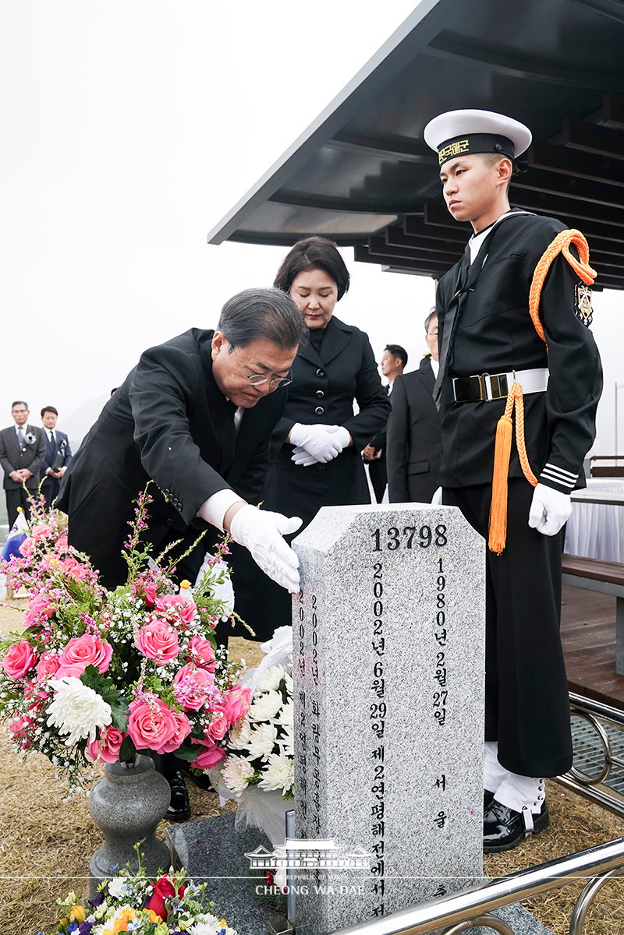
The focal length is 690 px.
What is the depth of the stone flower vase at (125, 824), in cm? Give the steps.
Edge pixels: (144, 755), (147, 875)
Real span ≈ 28.2 cm
Span in the image = √((147 - 144)² + (875 - 755)²) = 120 px
Distance = focal length × real span / span in the image = 690 × 28.2 / 120 = 162.2 cm
